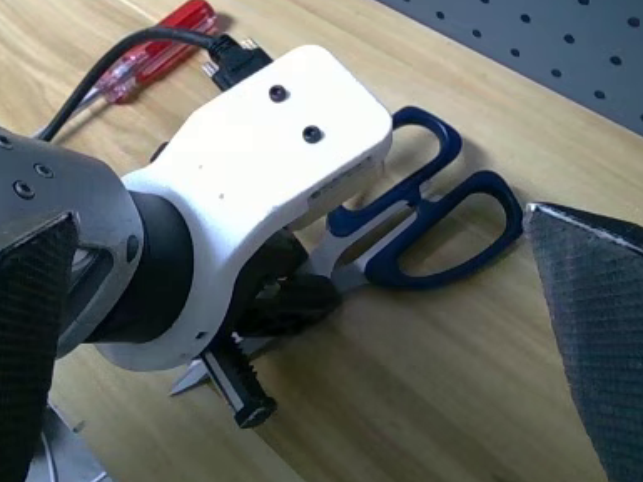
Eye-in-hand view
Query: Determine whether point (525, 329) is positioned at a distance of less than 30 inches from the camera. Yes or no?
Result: yes
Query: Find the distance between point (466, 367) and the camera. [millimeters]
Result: 308 millimeters
